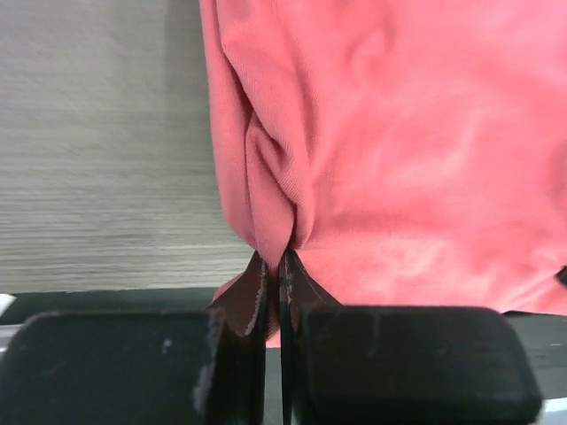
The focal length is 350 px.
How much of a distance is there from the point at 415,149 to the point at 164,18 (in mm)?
132

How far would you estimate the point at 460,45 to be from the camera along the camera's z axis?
0.548 feet

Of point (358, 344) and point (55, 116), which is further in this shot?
point (55, 116)

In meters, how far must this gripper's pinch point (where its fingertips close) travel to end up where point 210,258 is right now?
0.069

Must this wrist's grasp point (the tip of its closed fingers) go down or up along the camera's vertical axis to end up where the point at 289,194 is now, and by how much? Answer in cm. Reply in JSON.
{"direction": "up", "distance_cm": 2.6}

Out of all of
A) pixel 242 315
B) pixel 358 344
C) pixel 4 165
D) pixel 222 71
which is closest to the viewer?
pixel 358 344

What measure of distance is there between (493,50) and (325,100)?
9.4cm

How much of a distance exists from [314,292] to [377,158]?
0.326 feet

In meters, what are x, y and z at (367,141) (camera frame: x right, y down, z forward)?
(0.040, -0.036, 0.169)

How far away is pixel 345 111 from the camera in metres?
0.161

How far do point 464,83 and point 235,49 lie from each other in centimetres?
11.7

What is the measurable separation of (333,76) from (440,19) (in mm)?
58

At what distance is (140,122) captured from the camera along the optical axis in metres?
0.165

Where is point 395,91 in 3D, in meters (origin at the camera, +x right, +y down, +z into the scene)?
(0.054, -0.059, 0.167)

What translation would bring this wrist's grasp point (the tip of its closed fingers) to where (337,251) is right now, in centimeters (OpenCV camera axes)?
(2.9, 0.0, 2.3)

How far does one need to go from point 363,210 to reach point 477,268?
0.084 m

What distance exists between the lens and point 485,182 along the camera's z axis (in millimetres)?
196

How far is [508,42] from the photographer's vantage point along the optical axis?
0.565 ft

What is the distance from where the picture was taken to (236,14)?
13.7cm

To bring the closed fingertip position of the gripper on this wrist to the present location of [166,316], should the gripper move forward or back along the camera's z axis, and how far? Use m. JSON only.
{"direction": "back", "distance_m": 0.116}

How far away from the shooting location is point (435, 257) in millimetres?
191

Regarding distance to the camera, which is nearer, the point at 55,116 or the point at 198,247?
the point at 55,116

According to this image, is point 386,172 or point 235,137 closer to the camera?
point 235,137

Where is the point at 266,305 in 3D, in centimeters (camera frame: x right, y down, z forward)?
(-0.4, 2.3, 8.6)

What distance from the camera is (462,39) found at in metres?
0.166

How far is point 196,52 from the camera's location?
0.156 m

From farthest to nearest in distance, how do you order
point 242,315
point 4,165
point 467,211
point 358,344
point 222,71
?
point 467,211, point 4,165, point 222,71, point 242,315, point 358,344
